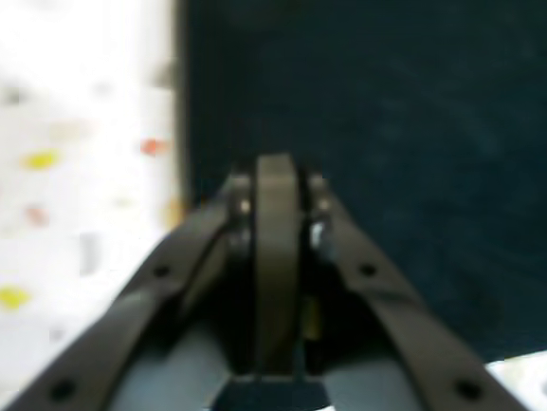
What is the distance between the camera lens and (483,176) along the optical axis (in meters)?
0.207

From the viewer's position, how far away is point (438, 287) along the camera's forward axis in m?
0.208

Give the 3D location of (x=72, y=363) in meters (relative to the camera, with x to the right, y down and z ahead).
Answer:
(-0.028, 0.022, 0.070)

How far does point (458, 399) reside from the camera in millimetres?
64

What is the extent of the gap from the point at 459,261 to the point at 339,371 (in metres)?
0.129

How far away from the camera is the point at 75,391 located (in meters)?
0.065

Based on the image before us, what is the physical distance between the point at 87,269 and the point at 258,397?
79 millimetres

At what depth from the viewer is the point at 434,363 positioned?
70 mm

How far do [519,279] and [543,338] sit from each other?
0.030 m

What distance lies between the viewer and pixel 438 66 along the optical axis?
0.200m

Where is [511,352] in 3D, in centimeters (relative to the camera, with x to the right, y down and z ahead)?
(10.2, 6.3, 21.8)

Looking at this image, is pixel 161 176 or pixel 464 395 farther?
pixel 161 176

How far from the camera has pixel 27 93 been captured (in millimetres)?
177

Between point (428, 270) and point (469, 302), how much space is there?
0.93 inches

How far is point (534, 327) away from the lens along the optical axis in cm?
21.9

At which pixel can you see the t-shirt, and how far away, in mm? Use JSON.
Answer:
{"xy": [460, 112], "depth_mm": 203}

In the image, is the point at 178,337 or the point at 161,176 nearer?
the point at 178,337
